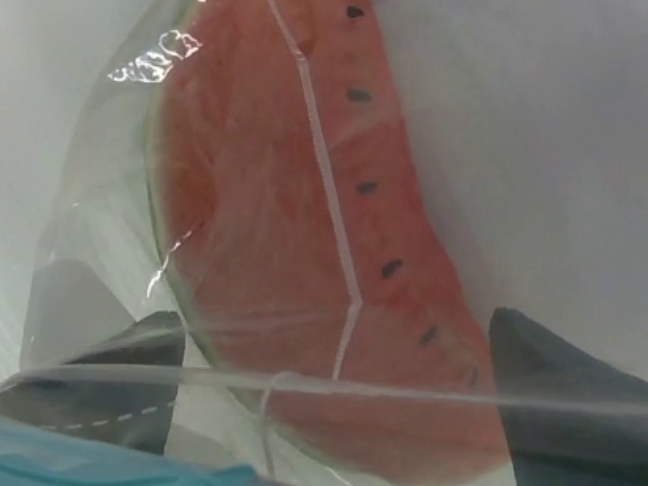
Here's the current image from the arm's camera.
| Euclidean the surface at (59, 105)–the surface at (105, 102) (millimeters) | 14 |
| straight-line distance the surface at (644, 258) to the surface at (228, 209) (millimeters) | 108 |
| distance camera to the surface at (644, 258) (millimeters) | 159 |
